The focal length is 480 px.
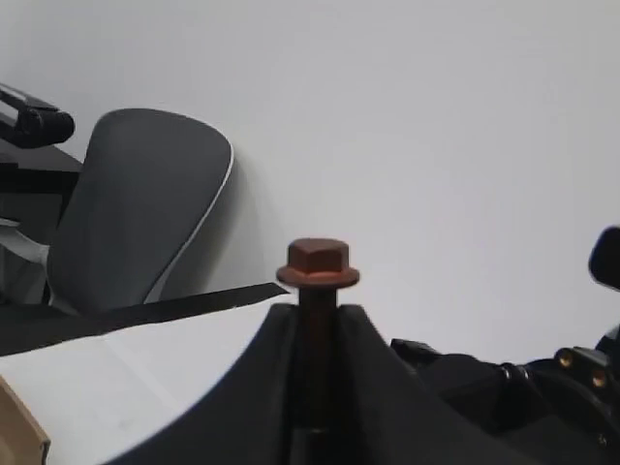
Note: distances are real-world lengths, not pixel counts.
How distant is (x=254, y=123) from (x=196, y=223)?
0.775 feet

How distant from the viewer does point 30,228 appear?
129.5cm

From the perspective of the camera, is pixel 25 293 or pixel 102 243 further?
pixel 25 293

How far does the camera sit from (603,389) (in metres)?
0.14

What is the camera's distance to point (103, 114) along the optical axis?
1197 mm

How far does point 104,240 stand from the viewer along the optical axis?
106.8 cm

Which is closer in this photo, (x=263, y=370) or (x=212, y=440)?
(x=212, y=440)

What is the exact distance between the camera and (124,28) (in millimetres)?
1227

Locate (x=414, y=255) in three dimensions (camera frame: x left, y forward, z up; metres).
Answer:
(-0.170, 0.787, -0.072)

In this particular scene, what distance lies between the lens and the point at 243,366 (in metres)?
0.09

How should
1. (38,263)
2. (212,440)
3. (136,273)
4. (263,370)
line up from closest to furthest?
1. (212,440)
2. (263,370)
3. (136,273)
4. (38,263)

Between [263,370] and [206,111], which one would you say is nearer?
[263,370]

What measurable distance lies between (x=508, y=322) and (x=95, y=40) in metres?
1.23

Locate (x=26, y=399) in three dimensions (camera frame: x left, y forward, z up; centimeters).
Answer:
(28.3, 48.0, -18.7)

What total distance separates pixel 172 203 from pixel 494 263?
62.2cm

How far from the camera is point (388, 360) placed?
88 millimetres

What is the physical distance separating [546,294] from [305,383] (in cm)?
66.5

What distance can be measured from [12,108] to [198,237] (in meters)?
0.49

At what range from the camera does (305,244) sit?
112 mm

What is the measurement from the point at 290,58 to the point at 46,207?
830 millimetres

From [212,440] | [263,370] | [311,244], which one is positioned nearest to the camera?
[212,440]

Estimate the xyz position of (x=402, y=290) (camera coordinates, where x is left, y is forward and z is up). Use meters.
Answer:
(-0.153, 0.799, -0.131)

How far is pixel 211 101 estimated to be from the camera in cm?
105.5
